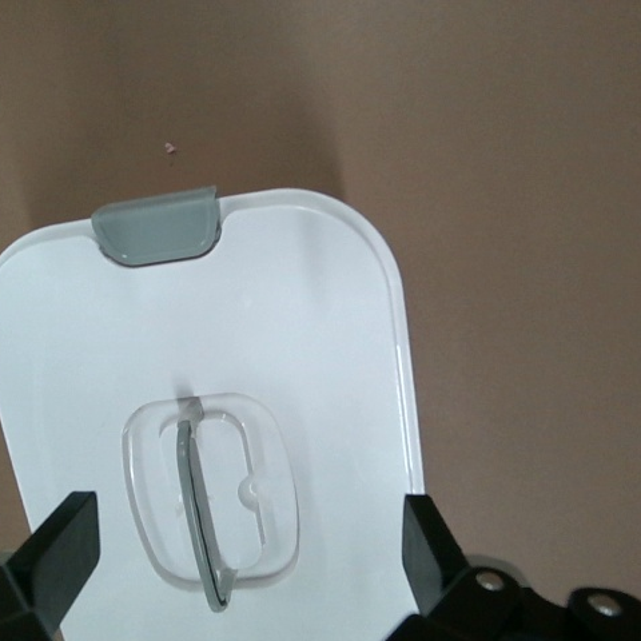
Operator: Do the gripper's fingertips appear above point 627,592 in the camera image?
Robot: yes
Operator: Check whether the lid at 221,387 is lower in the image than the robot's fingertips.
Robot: no
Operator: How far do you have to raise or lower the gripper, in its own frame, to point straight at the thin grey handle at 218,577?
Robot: down: 96 mm
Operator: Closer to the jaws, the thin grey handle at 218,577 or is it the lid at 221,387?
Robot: lid
